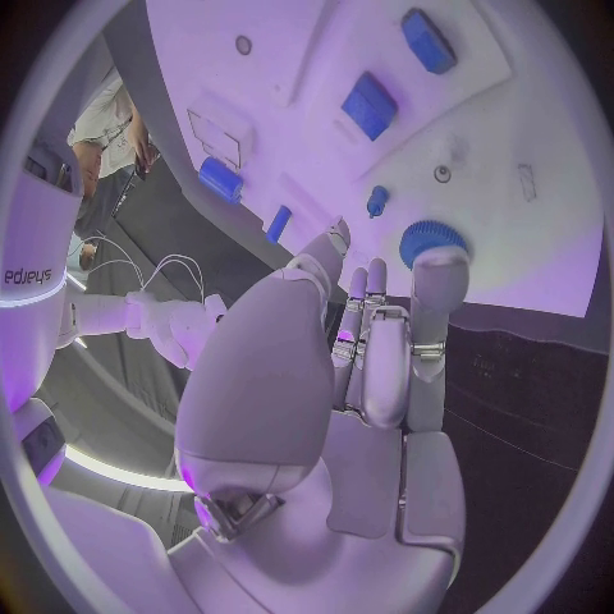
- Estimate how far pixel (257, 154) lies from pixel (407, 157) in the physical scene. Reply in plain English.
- Pixel (257, 154) lies at a distance from pixel (407, 157) of about 157 millimeters.
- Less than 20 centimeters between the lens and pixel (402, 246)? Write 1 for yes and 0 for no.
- 1
